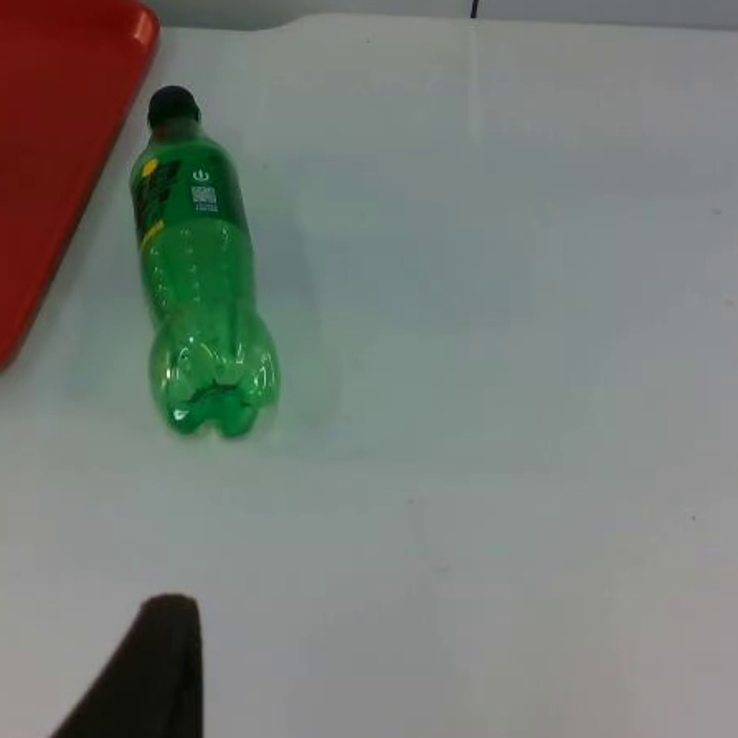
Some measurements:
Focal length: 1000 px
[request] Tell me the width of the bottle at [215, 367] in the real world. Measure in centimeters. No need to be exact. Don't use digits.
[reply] Five centimetres.
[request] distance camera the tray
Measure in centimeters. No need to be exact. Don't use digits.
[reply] Sixty-eight centimetres.
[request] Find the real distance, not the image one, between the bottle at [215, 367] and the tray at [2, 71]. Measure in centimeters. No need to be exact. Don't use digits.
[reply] Thirty-four centimetres.
